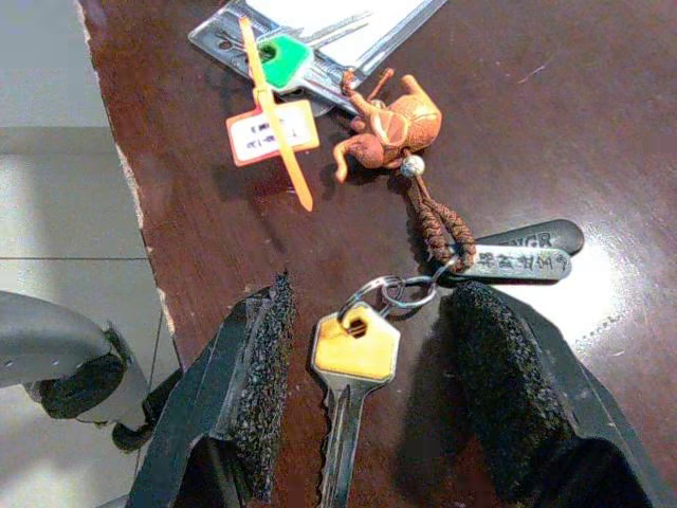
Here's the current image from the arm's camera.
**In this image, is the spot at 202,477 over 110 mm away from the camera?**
nope

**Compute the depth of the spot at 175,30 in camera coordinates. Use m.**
It's about 0.164 m away.

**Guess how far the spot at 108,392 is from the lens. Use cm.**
49.4 cm or so.

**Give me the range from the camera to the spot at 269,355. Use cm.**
Depth: 8.5 cm.

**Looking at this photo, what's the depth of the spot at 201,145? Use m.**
0.139 m, roughly.

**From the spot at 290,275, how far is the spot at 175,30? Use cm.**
Roughly 11.4 cm.

